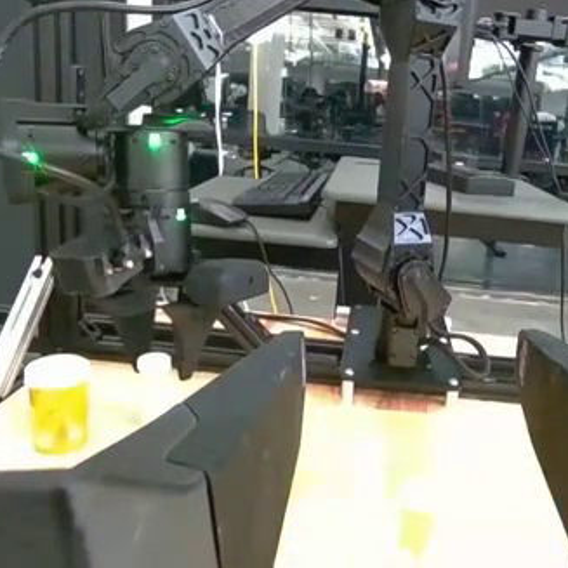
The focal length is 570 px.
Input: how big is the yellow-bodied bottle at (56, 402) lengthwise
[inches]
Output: It's 3.0 inches long.
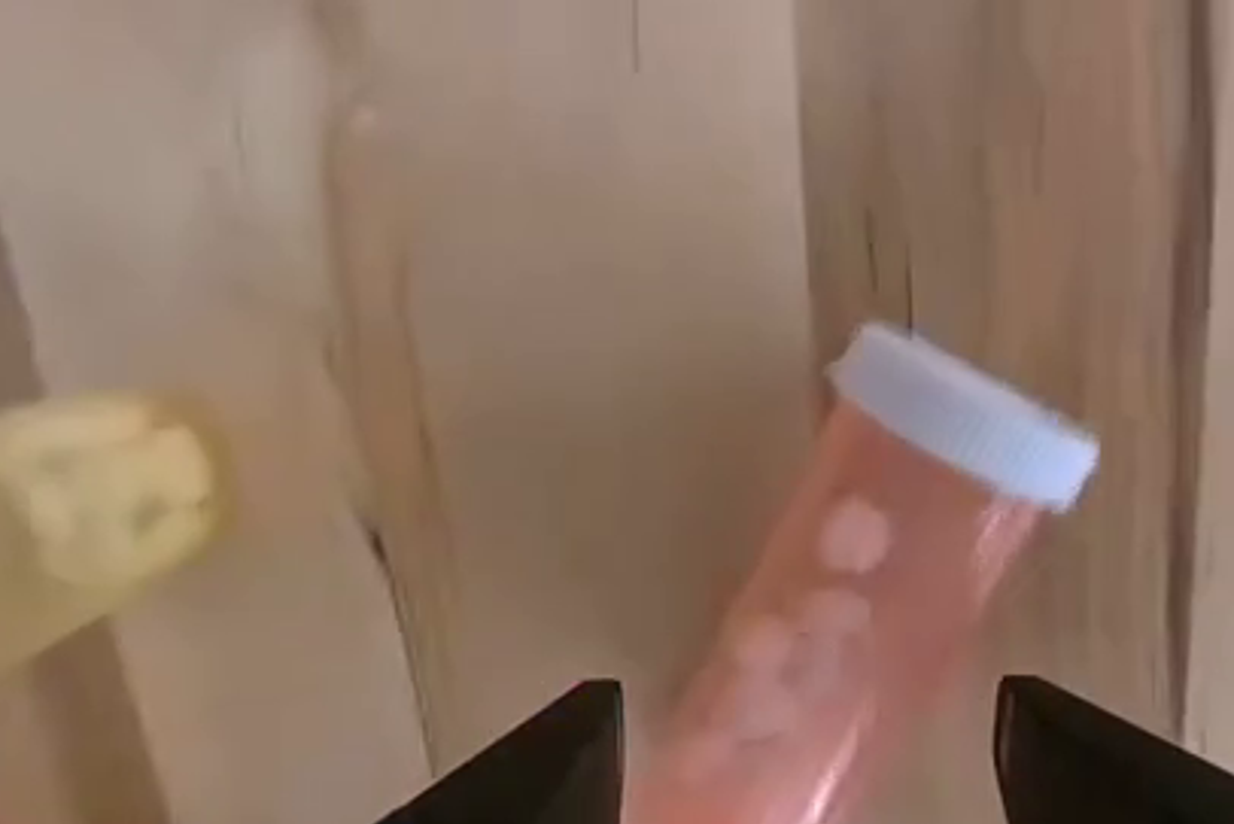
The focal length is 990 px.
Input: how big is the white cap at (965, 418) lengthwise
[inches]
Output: It's 1.2 inches long.
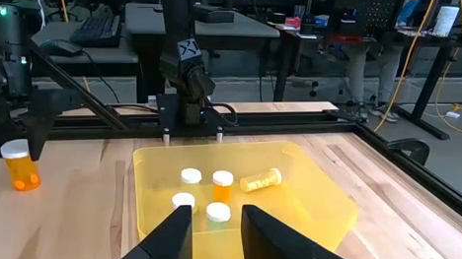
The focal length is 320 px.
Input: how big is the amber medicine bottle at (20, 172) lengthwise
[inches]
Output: It's 2.9 inches long.
